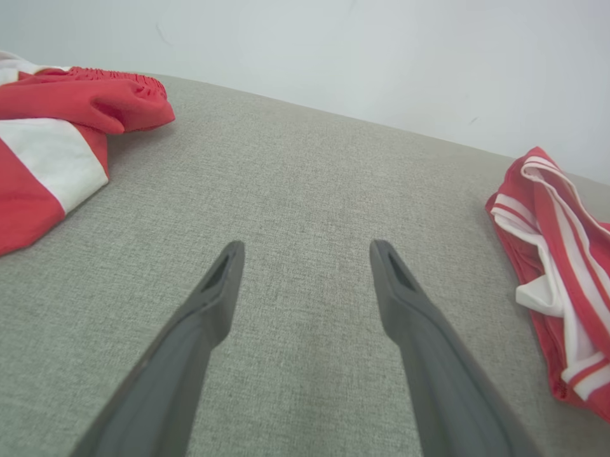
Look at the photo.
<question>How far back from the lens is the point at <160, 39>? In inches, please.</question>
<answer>21.1 inches</answer>
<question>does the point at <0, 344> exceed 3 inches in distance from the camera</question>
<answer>yes</answer>
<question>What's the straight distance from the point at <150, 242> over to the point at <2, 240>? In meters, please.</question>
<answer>0.076 meters</answer>
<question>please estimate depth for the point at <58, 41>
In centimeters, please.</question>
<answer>54.7 centimeters</answer>
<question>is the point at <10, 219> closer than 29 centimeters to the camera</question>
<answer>yes</answer>
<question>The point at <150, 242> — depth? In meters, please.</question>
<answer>0.182 meters</answer>
